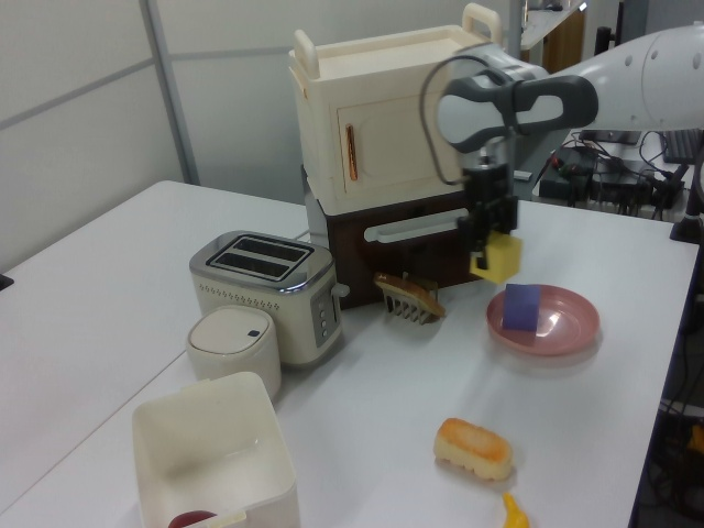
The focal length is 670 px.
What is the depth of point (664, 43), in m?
0.709
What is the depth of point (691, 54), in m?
0.677
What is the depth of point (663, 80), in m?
0.700
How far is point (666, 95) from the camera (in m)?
0.703
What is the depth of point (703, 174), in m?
0.642
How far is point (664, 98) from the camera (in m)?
0.706
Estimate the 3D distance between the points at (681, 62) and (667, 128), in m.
0.082
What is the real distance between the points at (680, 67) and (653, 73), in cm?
3.0
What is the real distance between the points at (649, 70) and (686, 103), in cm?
5.4
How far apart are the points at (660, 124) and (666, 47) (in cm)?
8.2
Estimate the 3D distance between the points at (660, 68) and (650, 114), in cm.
5.2
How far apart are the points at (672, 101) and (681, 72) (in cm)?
3.2
